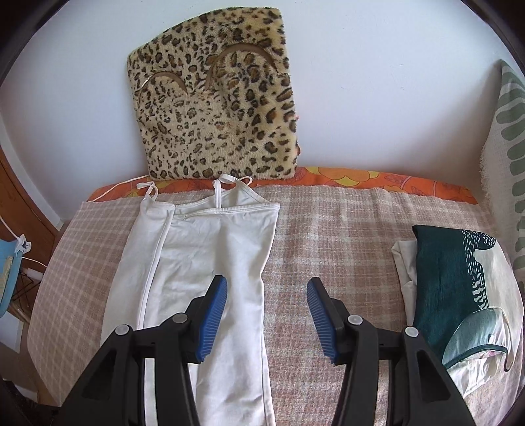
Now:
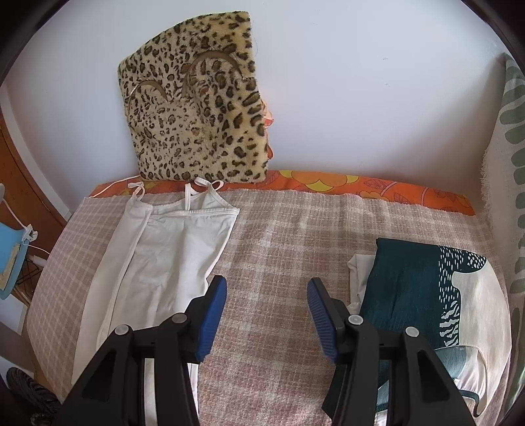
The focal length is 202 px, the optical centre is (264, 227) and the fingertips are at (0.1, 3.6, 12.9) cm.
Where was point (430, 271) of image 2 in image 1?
[458, 250]
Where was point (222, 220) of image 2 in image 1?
[264, 216]
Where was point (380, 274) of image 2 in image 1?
[424, 255]
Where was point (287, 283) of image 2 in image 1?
[343, 272]
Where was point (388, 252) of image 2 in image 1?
[427, 236]
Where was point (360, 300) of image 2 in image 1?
[412, 279]
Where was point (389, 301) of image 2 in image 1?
[437, 277]
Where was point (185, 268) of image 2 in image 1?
[235, 269]
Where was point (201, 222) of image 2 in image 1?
[239, 219]
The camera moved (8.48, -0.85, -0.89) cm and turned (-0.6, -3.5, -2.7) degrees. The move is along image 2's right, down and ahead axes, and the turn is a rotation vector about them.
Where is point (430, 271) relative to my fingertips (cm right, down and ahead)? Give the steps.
Same point in image 1: (458, 250)
Lens distortion: too large to triangulate
Depth ≈ 17.2 cm
Right of the camera ≈ 19.1 cm
Down from the camera ≈ 5.1 cm
Offset = (right, down, depth) − fingertips = (19.1, 5.1, 17.2) − (0.1, 3.6, 12.9) = (19.0, 1.5, 4.3) cm
Between the fingers? no
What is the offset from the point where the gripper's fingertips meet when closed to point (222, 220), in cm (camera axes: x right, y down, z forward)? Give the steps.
Same point in image 1: (264, 216)
Lens distortion: small
Without the rotation = (264, 216) rotated by (0.6, 3.5, 2.7) degrees = (277, 214)
Parallax in x = 277 − 222 = 55 px
Pixels from centre = 277 − 264 = 13 px
Depth = (focal length × move right − pixels from centre × move ahead) / parallax = (202 × 8.48 − 13 × (-0.89)) / 55 = (1712.96 − (-11.57)) / 55 = 1724.53 / 55 = 31.4 cm
Right of the camera ≈ -6.7 cm
Down from the camera ≈ -1.2 cm
Offset = (right, down, depth) − fingertips = (-6.7, -1.2, 31.4) − (0.1, 3.6, 12.9) = (-6.8, -4.8, 18.5) cm
Between the fingers? no
